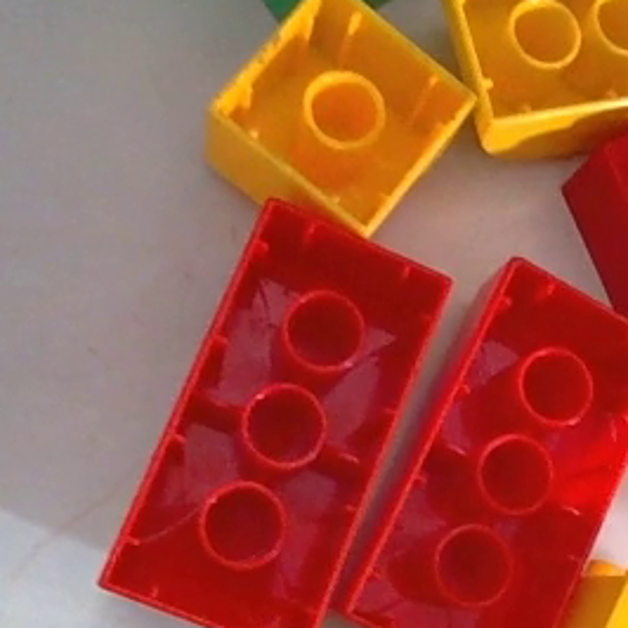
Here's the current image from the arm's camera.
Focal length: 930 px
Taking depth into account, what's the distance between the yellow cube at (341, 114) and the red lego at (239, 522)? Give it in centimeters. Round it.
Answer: Around 7 centimeters.
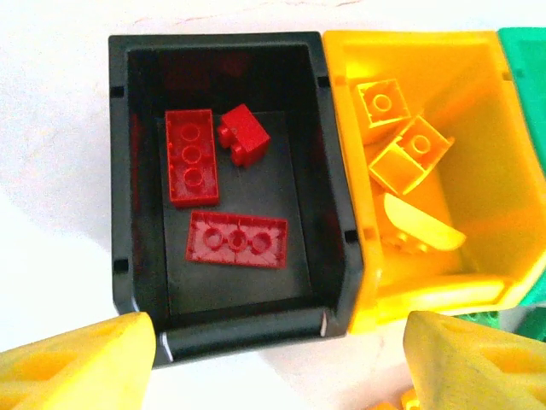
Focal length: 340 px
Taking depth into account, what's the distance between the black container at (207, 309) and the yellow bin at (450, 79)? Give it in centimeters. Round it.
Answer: Around 24 centimeters.
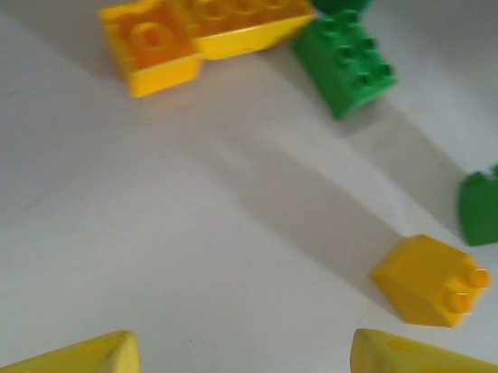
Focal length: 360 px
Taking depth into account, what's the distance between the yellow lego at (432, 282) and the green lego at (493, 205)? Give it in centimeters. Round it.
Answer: Around 6 centimeters.
